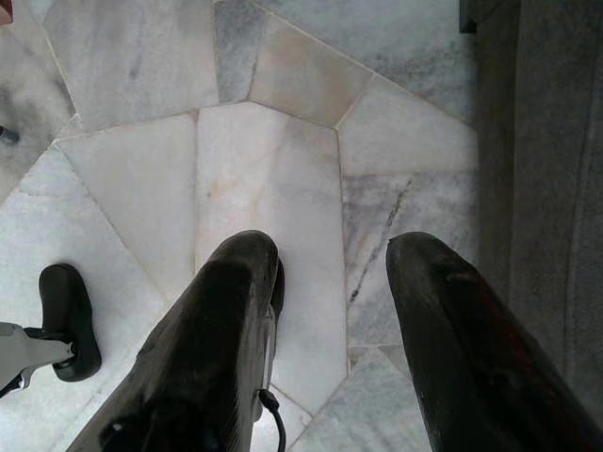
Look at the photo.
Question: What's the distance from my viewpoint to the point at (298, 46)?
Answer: ~64.1 cm

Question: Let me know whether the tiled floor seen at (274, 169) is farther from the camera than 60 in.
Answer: No

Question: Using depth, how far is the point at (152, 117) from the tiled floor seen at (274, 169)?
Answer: ~22.7 cm

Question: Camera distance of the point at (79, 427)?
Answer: ~64.9 cm

